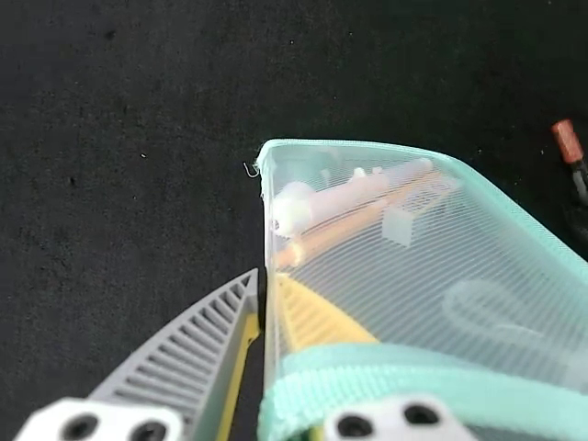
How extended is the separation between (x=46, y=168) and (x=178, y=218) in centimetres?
7.8

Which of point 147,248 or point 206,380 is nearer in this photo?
point 206,380

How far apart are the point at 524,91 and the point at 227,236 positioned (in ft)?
0.613

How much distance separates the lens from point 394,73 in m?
0.229

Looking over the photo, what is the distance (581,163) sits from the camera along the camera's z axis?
235mm

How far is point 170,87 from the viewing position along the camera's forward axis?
23.0 centimetres

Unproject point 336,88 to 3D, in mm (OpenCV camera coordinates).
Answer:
(29, -70, 231)

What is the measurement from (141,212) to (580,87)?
259 millimetres

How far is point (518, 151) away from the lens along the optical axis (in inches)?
9.48

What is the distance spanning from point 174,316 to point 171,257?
0.119ft

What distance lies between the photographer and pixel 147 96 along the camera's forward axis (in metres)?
0.230

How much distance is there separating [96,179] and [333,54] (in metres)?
0.150

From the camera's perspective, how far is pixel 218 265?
24.9 centimetres

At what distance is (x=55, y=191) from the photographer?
23.9cm

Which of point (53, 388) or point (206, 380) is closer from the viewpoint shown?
point (206, 380)

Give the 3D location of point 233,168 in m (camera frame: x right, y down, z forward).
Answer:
(-0.029, -0.026, 0.238)

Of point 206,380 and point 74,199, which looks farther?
point 74,199

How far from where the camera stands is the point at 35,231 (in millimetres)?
242

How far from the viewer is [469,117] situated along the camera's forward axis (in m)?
0.236

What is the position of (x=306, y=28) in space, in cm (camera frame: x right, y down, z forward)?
(1.2, -10.0, 22.5)

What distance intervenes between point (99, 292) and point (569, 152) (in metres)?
0.282
